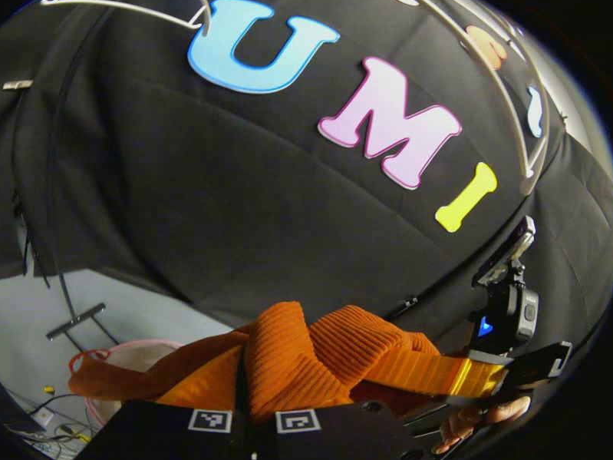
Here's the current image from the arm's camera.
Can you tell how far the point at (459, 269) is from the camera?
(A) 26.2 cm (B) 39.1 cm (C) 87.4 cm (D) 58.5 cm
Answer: C
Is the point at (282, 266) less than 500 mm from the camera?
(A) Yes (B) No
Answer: B
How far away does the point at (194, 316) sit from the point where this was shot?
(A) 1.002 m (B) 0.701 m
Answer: A
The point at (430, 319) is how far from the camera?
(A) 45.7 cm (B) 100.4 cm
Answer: B
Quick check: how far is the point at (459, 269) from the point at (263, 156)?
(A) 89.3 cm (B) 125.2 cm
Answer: A
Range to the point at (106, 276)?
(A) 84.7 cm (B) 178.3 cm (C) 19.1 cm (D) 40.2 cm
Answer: A
